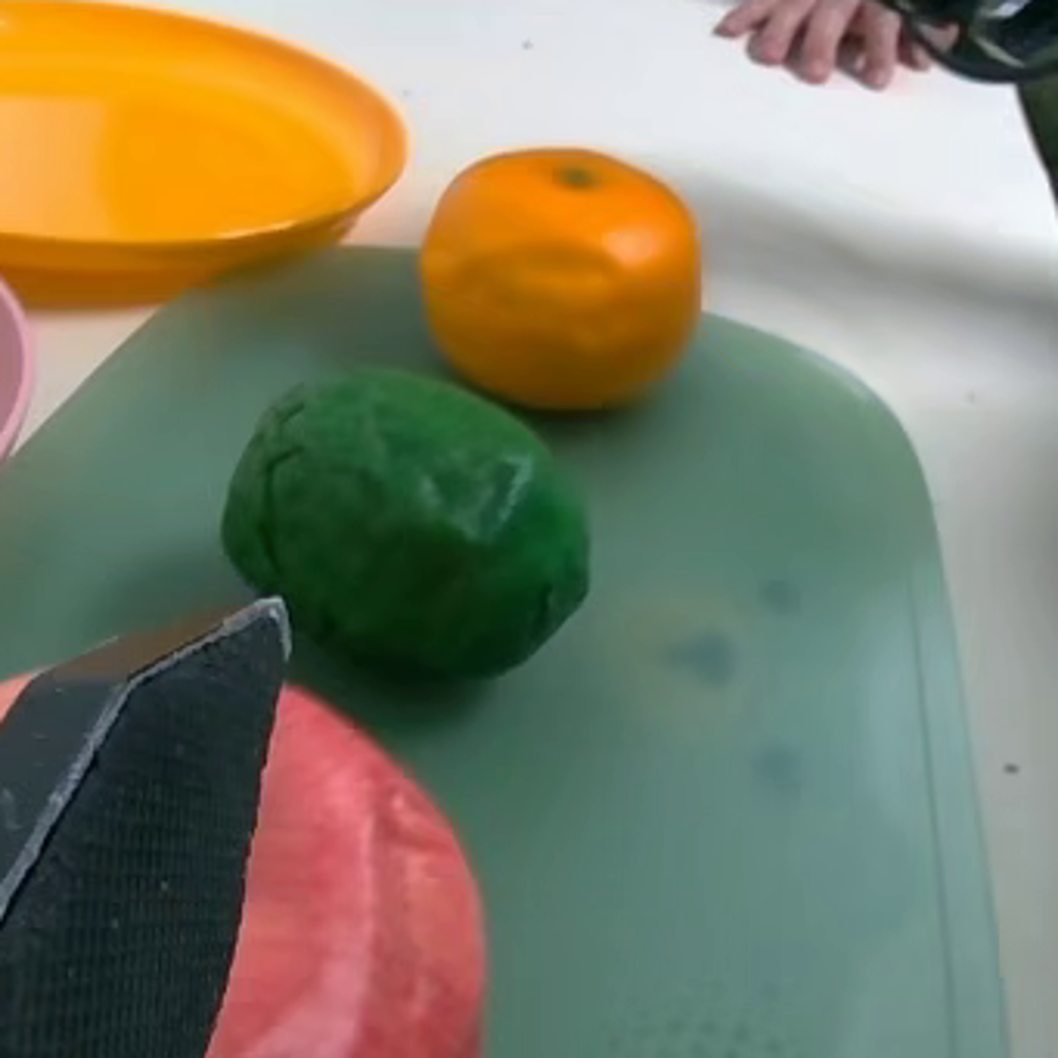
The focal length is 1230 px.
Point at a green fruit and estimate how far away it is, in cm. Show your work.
Position in the image: (398, 507)
Endpoints: (245, 449), (577, 604)
Apparent span = sqrt((577 - 245)^2 + (604 - 449)^2) = 366 px
True span ≈ 6.5 cm
Depth = focal length * true span / apparent span = 1230 * 6.5 / 366 = 21.8 cm
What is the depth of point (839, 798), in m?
0.232
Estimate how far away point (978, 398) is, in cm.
37.8
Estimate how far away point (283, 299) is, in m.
0.340
